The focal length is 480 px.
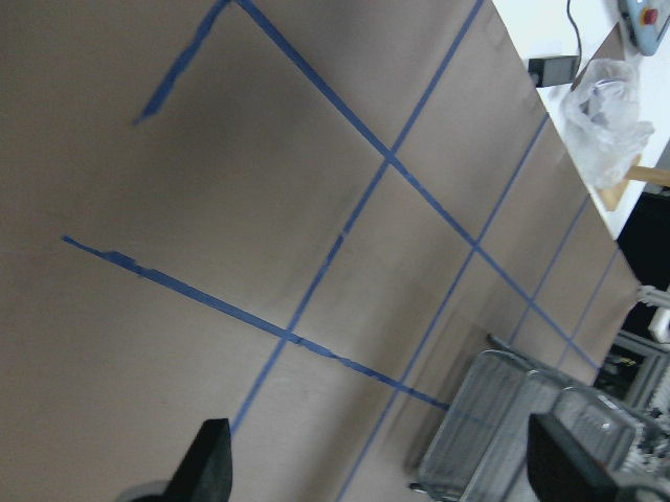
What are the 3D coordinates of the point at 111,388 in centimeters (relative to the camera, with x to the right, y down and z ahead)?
(-19.5, 11.9, 41.4)

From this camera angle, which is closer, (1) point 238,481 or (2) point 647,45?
(1) point 238,481

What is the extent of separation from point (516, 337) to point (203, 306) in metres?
0.43

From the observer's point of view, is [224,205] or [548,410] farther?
[548,410]

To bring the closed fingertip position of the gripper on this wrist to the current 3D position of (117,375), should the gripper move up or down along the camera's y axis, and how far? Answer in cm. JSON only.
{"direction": "down", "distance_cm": 4.9}

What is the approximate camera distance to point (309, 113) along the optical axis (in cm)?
45.9

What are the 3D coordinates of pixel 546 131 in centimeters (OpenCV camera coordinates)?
(27.3, -15.7, 63.8)

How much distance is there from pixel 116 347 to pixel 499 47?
51.2 cm

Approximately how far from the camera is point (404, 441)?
0.59 m

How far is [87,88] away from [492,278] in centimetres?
48.9

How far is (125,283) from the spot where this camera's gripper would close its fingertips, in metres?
0.31

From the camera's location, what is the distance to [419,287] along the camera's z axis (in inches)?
22.14

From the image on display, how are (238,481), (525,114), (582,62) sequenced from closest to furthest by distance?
(238,481), (525,114), (582,62)

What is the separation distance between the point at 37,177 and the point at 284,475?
37.4cm

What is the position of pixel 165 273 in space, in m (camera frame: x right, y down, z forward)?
(-0.148, 0.020, 0.413)

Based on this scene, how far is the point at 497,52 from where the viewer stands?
56.0cm

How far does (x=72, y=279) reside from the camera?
1.255 feet

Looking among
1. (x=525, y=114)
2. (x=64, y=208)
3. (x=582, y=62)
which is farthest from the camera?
(x=582, y=62)

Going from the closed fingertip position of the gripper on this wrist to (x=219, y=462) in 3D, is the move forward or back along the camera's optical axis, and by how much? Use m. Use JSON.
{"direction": "back", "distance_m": 0.029}

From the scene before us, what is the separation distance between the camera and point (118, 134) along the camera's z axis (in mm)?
379

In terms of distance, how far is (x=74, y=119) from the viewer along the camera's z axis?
36.3 cm

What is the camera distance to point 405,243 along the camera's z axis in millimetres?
541

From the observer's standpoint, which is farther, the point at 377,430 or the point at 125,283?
the point at 377,430

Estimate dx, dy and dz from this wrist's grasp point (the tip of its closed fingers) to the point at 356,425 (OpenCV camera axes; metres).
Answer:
(0.007, 0.142, 0.393)

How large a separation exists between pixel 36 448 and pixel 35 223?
0.18 metres

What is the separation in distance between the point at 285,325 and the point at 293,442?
13.3 centimetres

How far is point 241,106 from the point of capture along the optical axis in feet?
1.39
